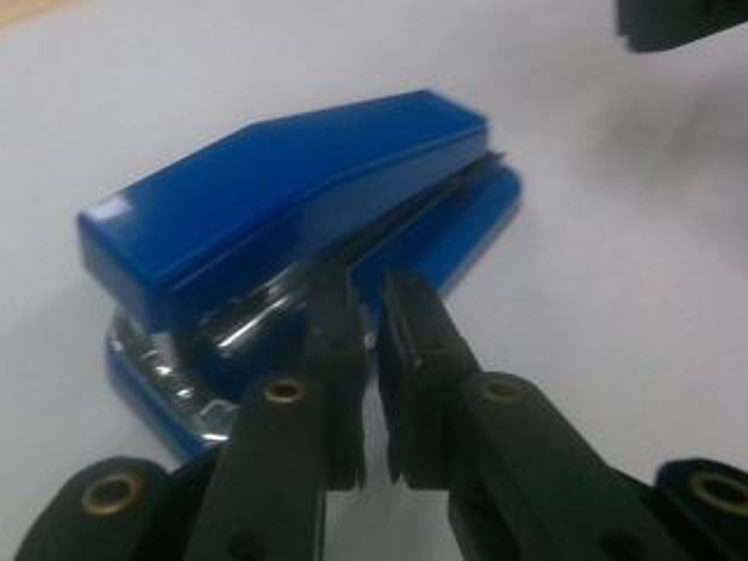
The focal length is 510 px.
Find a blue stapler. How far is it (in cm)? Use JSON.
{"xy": [365, 185], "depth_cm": 10.9}
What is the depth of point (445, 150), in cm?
13.2
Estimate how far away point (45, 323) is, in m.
0.138
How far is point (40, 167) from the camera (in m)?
0.176
